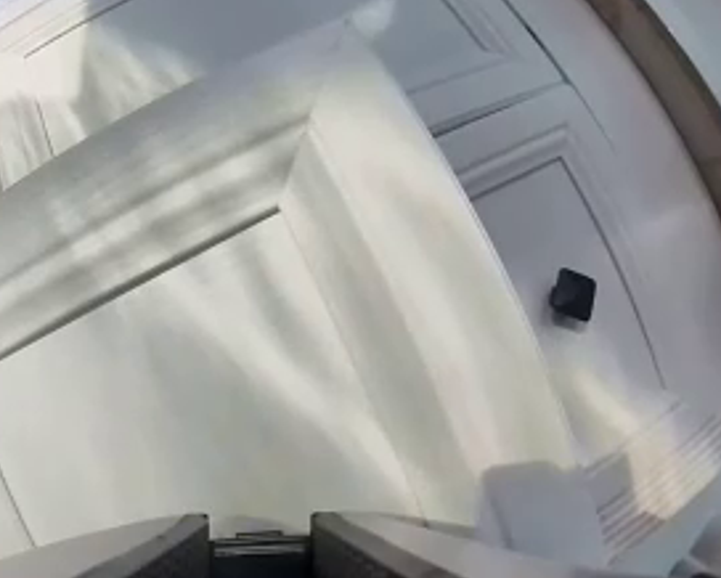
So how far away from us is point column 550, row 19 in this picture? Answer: ~32.6 centimetres
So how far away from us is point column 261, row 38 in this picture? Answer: ~28.6 centimetres
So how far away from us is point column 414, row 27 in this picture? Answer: ~30.6 centimetres
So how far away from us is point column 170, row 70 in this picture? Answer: ~27.1 centimetres
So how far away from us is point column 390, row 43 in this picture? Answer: ~30.0 centimetres
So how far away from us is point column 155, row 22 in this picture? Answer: ~27.7 centimetres
